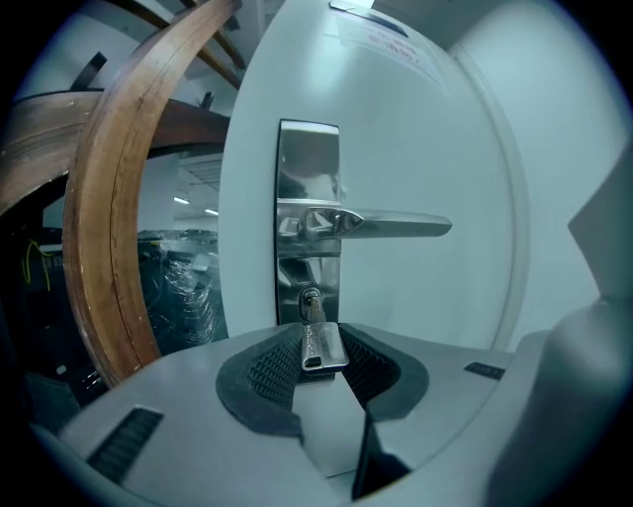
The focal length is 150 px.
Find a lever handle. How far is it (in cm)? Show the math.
Location: (346, 219)
Edges: (374, 210), (374, 237)
Span in the image = 237 - 210 = 27 px
Physical span ≈ 2.1 cm
Depth = focal length × physical span / span in the image = 150 × 2.1 / 27 = 11.7 cm
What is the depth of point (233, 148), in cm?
12.4
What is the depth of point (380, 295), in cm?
17.7
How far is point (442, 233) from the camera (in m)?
0.12
